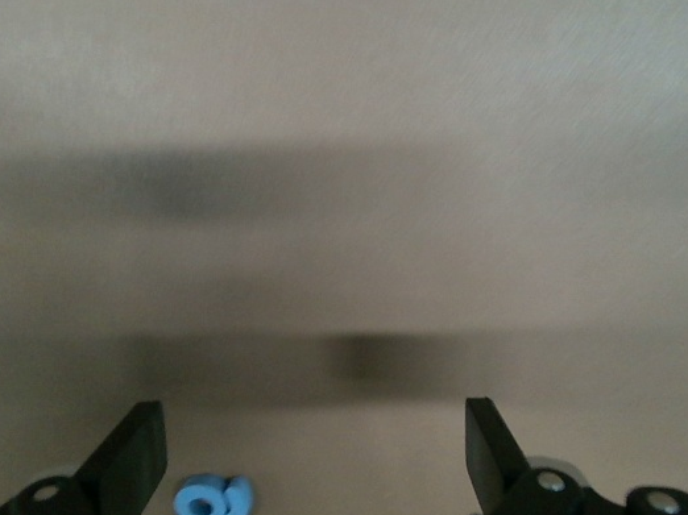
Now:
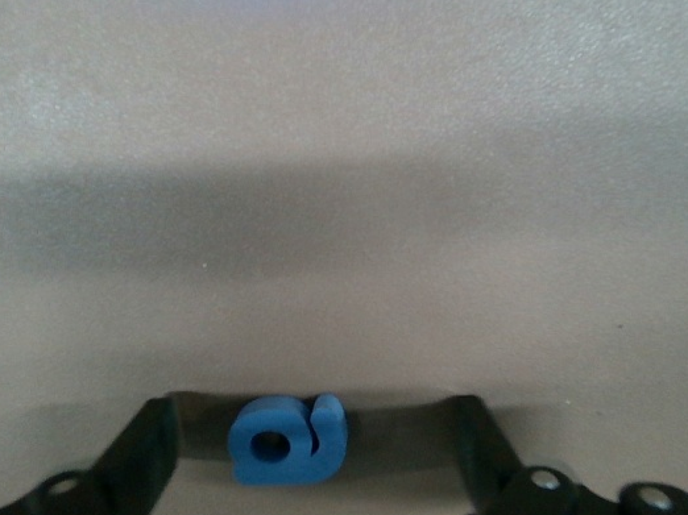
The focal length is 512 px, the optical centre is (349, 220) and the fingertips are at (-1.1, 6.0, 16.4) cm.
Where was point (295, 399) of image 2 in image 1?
[219, 478]
